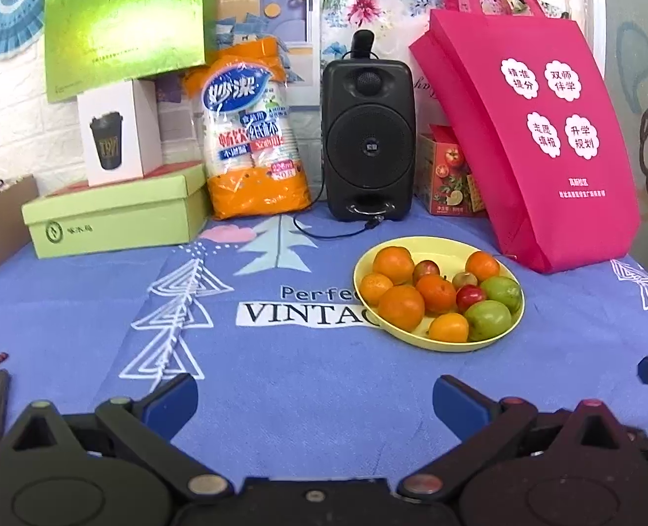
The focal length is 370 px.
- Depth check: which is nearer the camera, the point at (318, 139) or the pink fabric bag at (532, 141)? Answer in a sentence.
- Comparing how far the point at (318, 139) and the pink fabric bag at (532, 141) are from the camera, the nearer is the pink fabric bag at (532, 141).
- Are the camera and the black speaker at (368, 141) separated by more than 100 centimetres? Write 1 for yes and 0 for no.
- 0
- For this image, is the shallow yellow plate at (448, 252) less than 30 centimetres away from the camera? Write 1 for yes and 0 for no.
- 0
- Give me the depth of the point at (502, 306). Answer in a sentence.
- Looking through the camera, the point at (502, 306) is about 31 centimetres away.
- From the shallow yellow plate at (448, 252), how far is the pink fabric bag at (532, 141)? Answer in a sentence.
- The vector from the shallow yellow plate at (448, 252) to the pink fabric bag at (532, 141) has a length of 20 centimetres.
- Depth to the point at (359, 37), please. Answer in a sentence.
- Looking through the camera, the point at (359, 37) is about 45 centimetres away.
